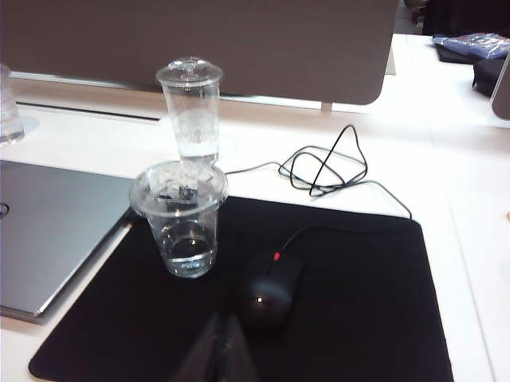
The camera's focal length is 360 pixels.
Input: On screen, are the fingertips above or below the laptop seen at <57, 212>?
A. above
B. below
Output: B.
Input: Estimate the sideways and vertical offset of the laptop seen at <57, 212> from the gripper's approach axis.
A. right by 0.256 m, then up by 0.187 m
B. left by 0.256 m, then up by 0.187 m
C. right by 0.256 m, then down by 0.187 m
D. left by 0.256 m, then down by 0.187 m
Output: D.
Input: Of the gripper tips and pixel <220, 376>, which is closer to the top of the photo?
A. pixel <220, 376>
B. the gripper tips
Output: B.
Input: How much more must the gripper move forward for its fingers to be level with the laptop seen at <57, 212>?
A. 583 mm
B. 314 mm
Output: B.
